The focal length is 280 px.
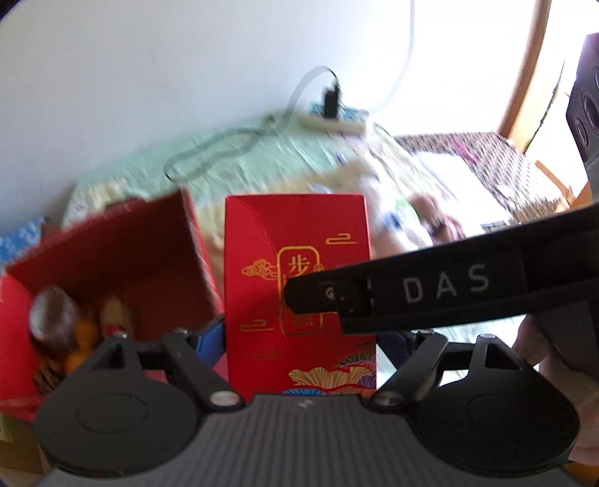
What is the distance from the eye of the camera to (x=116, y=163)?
522mm

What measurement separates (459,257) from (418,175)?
0.539 metres

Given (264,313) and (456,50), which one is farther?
(456,50)

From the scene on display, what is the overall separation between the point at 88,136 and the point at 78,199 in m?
0.155

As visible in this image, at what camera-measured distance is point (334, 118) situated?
594mm

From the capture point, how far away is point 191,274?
1.119ft

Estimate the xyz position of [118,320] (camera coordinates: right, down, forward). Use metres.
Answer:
(-0.225, 0.084, 0.270)

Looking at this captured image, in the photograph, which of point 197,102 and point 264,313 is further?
point 197,102

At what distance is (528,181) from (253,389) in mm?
1196

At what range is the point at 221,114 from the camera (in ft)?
1.934

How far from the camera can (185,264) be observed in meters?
0.343

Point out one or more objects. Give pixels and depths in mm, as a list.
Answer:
- large open red cardboard box (112, 239): 263 mm
- pale green cloth (299, 157): 534 mm

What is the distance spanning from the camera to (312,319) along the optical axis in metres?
0.122

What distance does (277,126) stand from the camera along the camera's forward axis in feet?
1.992

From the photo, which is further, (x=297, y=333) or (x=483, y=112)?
(x=483, y=112)

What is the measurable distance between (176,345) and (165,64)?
0.622 metres

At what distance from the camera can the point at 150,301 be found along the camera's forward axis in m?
0.317

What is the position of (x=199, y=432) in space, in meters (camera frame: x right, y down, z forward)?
(-0.023, 0.039, 0.047)
